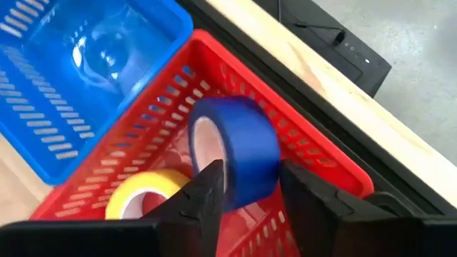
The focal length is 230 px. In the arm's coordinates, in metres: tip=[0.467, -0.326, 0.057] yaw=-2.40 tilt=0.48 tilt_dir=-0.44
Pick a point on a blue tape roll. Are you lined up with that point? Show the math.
Blue tape roll: at (232, 133)
Going straight down, the gripper lands at: (254, 167)
Gap right in the picture ≈ -0.008 m
Gap up in the picture ≈ 0.015 m
Picture right, in the arm's axes = (cos(yaw), sin(yaw)) = (cos(-2.40), sin(-2.40)) = (-0.737, -0.675)
Picture up, in the arm's axes = (-sin(yaw), cos(yaw)) = (0.675, -0.737)
Move = gap right × picture right + gap up × picture up = -0.008 × (-0.737, -0.675) + 0.015 × (0.675, -0.737) = (0.016, -0.006) m
New position = tip + move = (0.467, -0.326) + (0.016, -0.006) = (0.483, -0.332) m
Length of the move = √(0.016² + (-0.006)²) = 0.017 m
Lined up (within 0.02 m)? 0.017 < 0.02, so yes
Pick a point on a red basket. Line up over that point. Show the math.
Red basket: at (143, 145)
Going straight down, the gripper lands at: (254, 167)
Gap right in the picture ≈ -0.074 m
Gap up in the picture ≈ 0.011 m
Picture right, in the arm's axes = (cos(yaw), sin(yaw)) = (cos(-2.40), sin(-2.40)) = (-0.737, -0.675)
Picture up, in the arm's axes = (-sin(yaw), cos(yaw)) = (0.675, -0.737)
Move = gap right × picture right + gap up × picture up = -0.074 × (-0.737, -0.675) + 0.011 × (0.675, -0.737) = (0.062, 0.042) m
New position = tip + move = (0.467, -0.326) + (0.062, 0.042) = (0.529, -0.284) m
Length of the move = √(0.062² + 0.042²) = 0.075 m
Lined up before moving (within 0.02 m)? 0.075 ≥ 0.02, so no
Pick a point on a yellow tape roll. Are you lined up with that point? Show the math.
Yellow tape roll: at (162, 182)
Going straight down, the gripper lands at: (254, 167)
Gap right in the picture ≈ -0.060 m
Gap up in the picture ≈ -0.012 m
Picture right, in the arm's axes = (cos(yaw), sin(yaw)) = (cos(-2.40), sin(-2.40)) = (-0.737, -0.675)
Picture up, in the arm's axes = (-sin(yaw), cos(yaw)) = (0.675, -0.737)
Move = gap right × picture right + gap up × picture up = -0.060 × (-0.737, -0.675) + (-0.012) × (0.675, -0.737) = (0.036, 0.049) m
New position = tip + move = (0.467, -0.326) + (0.036, 0.049) = (0.503, -0.277) m
Length of the move = √(0.036² + 0.049²) = 0.061 m
Lined up (within 0.02 m)? 0.061 ≥ 0.02, so no
